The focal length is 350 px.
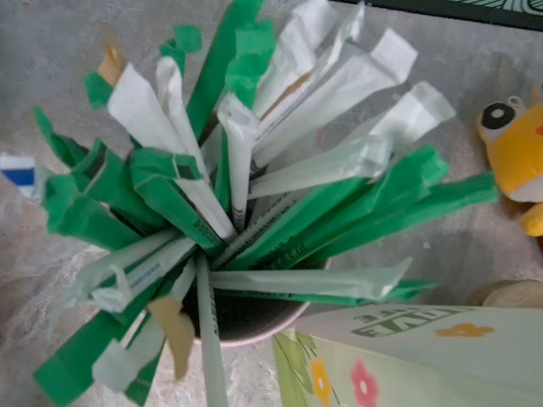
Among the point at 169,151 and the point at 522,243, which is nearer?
the point at 169,151

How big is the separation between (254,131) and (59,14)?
29.9 cm

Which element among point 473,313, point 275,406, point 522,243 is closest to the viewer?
point 473,313

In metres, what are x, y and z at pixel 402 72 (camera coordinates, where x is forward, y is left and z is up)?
(0.119, -0.039, 0.037)

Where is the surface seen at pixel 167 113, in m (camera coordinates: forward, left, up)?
(0.110, 0.033, 0.026)

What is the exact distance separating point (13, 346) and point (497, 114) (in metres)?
0.495

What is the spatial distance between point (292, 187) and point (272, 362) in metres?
0.202

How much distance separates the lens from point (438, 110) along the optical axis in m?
0.121

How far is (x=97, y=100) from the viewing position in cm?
9.3

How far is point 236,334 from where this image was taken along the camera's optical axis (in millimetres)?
162

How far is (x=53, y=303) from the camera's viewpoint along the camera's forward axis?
0.254 meters

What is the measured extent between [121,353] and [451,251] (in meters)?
0.385

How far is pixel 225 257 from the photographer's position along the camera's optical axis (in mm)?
207

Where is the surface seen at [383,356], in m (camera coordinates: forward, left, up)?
(0.151, -0.048, -0.062)

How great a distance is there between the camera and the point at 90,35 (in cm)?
31.8

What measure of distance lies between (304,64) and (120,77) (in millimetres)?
63

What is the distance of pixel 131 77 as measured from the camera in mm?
93

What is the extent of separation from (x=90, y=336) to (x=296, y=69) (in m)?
0.106

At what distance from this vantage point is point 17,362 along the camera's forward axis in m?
0.236

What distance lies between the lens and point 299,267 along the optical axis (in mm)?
172

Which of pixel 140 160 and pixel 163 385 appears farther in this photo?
pixel 163 385

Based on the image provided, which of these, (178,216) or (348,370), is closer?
(178,216)

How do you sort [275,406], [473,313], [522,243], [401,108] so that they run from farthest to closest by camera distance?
[522,243]
[275,406]
[473,313]
[401,108]
